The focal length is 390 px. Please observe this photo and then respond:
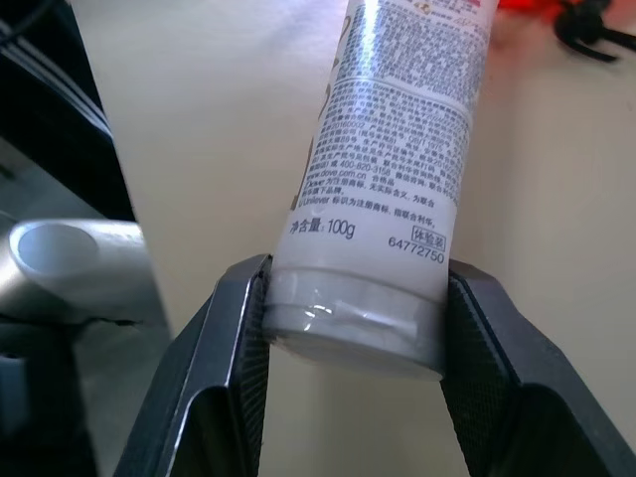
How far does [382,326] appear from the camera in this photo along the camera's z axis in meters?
0.07

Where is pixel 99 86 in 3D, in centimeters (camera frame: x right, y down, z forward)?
(-10.9, -7.8, 19.9)

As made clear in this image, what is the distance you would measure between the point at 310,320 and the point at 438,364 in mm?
26

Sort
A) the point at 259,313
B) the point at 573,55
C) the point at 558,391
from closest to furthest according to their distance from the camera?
the point at 558,391
the point at 259,313
the point at 573,55

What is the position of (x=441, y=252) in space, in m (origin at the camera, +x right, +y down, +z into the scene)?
(0.026, 0.003, 0.080)

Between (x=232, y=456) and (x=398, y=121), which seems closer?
(x=232, y=456)

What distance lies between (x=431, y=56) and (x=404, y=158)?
0.03 metres

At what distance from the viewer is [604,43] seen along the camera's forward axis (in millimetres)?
154

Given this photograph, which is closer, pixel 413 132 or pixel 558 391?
pixel 558 391

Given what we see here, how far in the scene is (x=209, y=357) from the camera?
0.06 metres

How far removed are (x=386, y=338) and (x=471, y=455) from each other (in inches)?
1.08

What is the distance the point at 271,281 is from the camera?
82 mm

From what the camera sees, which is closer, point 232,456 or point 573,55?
point 232,456

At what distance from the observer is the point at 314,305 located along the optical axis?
0.07 m

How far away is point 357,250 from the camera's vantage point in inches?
2.97

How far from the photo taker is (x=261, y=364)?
7.7 centimetres

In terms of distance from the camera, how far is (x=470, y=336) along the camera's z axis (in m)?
0.07

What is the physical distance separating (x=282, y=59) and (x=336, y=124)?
0.11 meters

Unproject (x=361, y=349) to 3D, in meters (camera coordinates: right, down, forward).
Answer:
(0.009, 0.020, 0.072)

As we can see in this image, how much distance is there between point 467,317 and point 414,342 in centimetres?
1.0

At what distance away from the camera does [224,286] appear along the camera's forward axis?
2.98 inches

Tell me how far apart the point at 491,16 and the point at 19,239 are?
34.1 centimetres

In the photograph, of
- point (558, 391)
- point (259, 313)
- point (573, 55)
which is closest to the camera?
point (558, 391)
